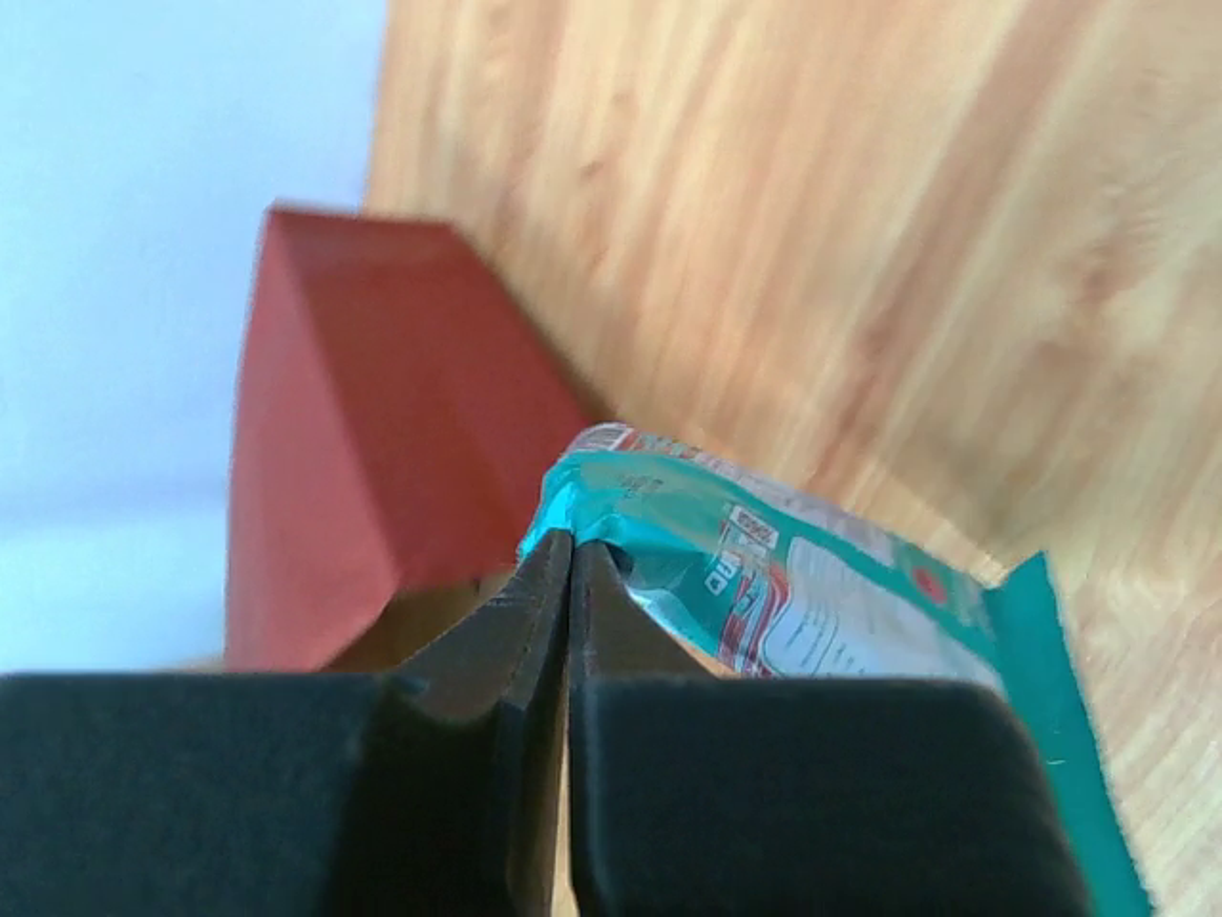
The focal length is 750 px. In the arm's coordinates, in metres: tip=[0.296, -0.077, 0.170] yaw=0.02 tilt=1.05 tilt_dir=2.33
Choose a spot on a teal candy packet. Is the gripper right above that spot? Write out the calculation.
Teal candy packet: pixel (757, 572)
Spot straight below the gripper: (950, 459)
Error right in the image ≈ 0.024 m (measured parallel to the ground, though from here the point appears left of the landing spot)
Error up in the image ≈ -0.004 m
Image right, in the arm's axes = (cos(yaw), sin(yaw)) = (cos(0.02), sin(0.02)) = (1.000, 0.020)
Image up, in the arm's axes = (-sin(yaw), cos(yaw)) = (-0.020, 1.000)
Move = error right × image right + error up × image up = 0.024 × (1.000, 0.020) + (-0.004) × (-0.020, 1.000) = (0.024, -0.004) m
New position = tip + move = (0.296, -0.077) + (0.024, -0.004) = (0.320, -0.081) m
Distance to move = √(0.024² + (-0.004)²) = 0.024 m
Lined up (within 0.02 m)? 0.024 ≥ 0.02, so no
